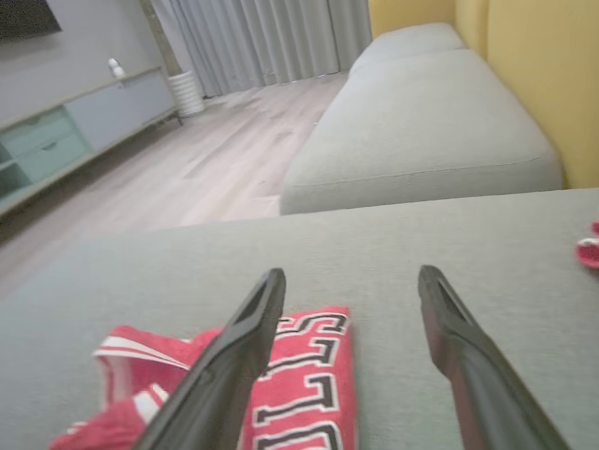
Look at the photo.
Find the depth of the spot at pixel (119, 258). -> approximately 545 mm
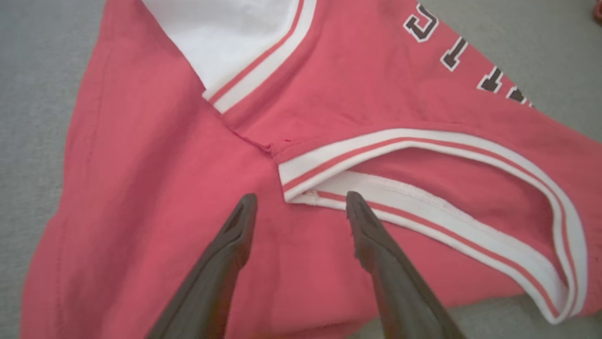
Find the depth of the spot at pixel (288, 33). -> approximately 148 mm
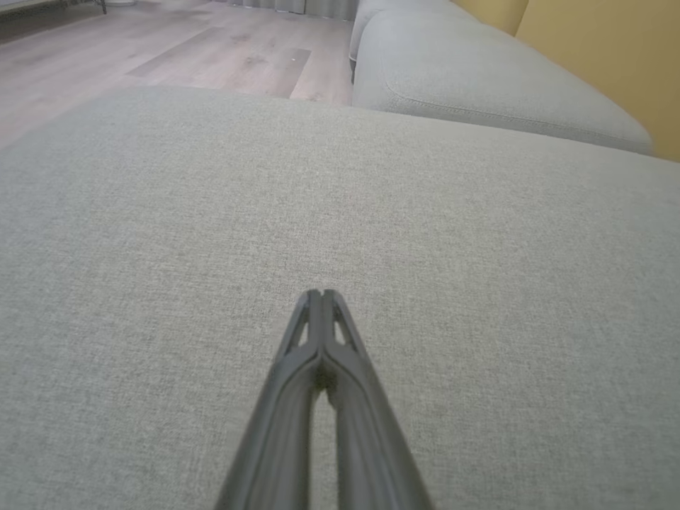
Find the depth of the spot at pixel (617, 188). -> approximately 330 mm
